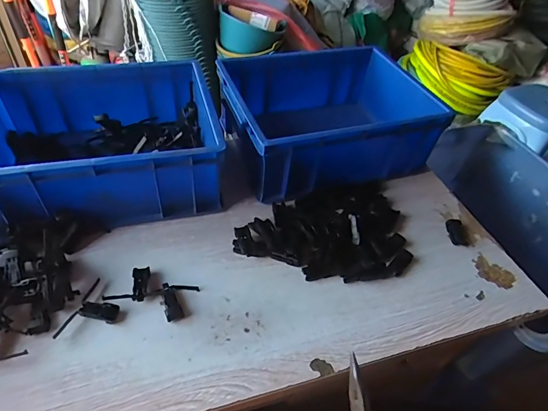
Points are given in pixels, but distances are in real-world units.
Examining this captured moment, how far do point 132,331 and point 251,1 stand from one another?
160.3 centimetres

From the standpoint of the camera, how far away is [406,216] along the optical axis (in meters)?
0.61

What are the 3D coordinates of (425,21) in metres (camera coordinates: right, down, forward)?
(0.702, -0.855, 1.773)

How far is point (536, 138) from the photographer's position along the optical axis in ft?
4.70

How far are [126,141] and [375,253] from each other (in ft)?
1.53

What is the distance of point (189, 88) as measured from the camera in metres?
0.68

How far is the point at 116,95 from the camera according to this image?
66.3 centimetres

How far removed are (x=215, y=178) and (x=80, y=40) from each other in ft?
4.69

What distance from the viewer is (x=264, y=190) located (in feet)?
1.99

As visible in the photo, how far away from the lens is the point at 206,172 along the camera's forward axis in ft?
1.74

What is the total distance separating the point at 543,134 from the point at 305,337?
1405 mm

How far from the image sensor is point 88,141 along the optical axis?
0.66 m

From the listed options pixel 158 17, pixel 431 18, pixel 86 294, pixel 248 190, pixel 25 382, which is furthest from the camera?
pixel 431 18

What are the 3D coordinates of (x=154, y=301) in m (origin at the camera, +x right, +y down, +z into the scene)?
(-0.149, 0.120, 0.468)

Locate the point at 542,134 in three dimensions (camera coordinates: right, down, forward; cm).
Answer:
(98.4, -26.2, 140.8)

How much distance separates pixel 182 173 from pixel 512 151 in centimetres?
78.9

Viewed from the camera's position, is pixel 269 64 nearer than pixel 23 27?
Yes

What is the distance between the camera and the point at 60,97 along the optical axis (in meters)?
0.64

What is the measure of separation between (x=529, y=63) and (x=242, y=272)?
5.928 ft

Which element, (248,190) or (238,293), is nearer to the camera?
(238,293)

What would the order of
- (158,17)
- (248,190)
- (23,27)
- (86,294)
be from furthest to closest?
(23,27), (158,17), (248,190), (86,294)

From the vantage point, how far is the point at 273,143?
51.6 cm

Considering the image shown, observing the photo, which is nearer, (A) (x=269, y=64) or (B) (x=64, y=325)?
(B) (x=64, y=325)
